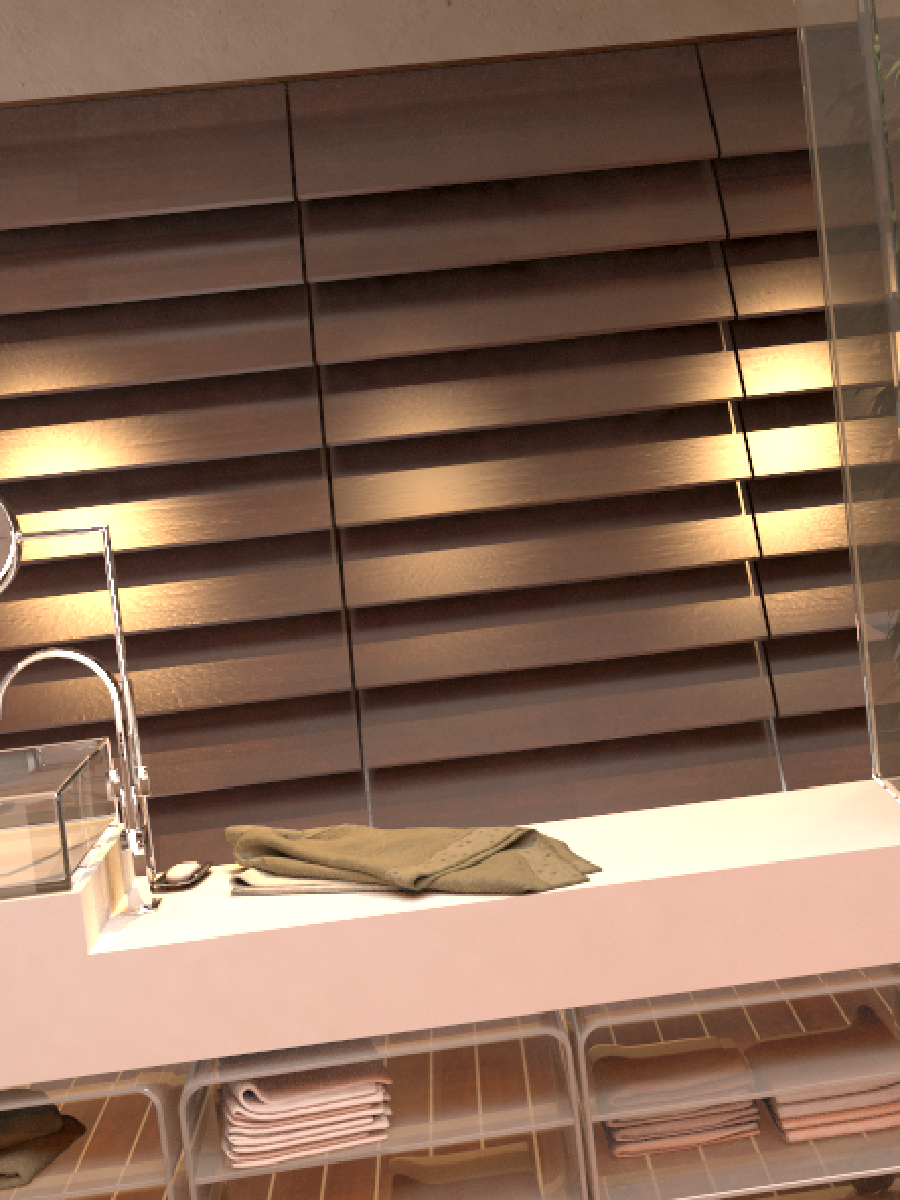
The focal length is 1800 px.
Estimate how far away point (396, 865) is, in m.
2.418
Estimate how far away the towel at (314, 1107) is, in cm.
233.5
